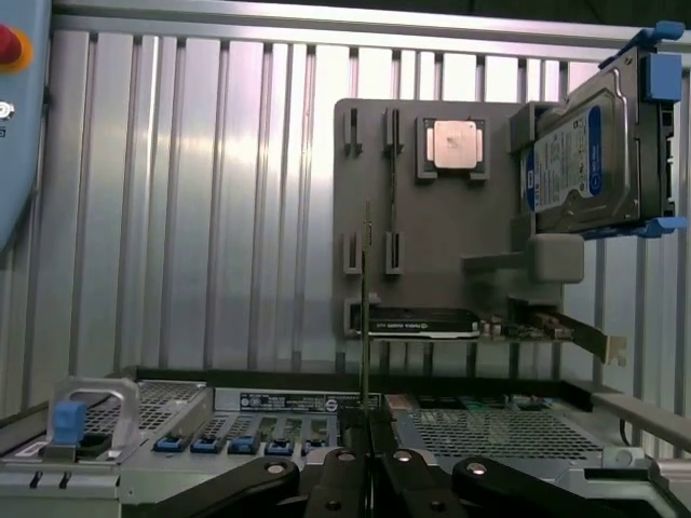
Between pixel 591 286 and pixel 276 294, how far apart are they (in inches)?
11.48

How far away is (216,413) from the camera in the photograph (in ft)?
1.150

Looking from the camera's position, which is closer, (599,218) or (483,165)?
(599,218)

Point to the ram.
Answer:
(367,313)

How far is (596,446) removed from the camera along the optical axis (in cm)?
26.7

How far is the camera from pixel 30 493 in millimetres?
209

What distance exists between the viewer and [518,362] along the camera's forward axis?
1.277 feet

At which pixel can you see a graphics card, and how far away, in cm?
(422, 321), 30.8 cm

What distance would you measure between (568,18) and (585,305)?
128.9 cm

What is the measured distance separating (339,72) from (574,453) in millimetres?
353

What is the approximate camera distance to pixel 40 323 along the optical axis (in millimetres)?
373

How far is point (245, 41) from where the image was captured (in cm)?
39.2

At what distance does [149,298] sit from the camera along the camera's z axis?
379mm

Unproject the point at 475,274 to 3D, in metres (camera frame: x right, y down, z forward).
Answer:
(0.118, 0.010, 0.383)

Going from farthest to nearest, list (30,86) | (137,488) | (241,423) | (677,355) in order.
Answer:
(677,355) → (30,86) → (241,423) → (137,488)

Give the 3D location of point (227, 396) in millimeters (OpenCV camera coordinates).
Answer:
(-100, 113, 362)

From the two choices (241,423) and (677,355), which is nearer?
(241,423)

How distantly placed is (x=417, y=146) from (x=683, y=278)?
11.22 inches

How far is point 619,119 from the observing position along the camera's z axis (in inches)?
9.94
